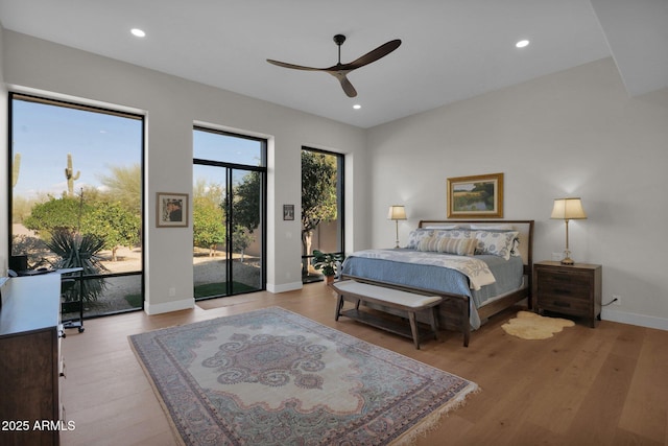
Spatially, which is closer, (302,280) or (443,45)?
(443,45)

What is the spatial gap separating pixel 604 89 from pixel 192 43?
16.3 feet

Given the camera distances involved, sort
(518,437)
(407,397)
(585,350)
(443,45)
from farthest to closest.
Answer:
(443,45) → (585,350) → (407,397) → (518,437)

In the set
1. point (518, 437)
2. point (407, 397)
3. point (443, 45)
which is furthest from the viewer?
point (443, 45)

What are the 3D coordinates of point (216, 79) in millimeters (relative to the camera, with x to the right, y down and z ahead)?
(-1670, -2033, 4492)

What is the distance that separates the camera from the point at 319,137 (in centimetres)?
611

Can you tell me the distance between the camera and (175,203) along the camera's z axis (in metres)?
4.39

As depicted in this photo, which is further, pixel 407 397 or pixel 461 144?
pixel 461 144

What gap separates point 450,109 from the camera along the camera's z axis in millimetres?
5438

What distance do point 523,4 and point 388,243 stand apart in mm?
4373

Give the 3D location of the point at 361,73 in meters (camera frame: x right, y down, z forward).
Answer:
(0.37, -2.01, 4.26)

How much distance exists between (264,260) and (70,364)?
316cm

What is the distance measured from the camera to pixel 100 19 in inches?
123

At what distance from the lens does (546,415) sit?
2.02 meters

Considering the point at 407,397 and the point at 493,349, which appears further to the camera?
the point at 493,349

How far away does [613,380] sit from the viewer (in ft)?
7.99

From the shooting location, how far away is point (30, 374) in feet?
4.15

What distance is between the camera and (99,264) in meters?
4.06

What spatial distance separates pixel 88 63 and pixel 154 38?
3.34 ft

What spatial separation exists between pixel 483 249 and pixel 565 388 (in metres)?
2.24

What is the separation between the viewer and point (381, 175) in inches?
260

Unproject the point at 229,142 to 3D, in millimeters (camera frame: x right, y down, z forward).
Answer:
(-1734, -1329, 5223)

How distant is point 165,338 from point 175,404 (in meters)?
1.33
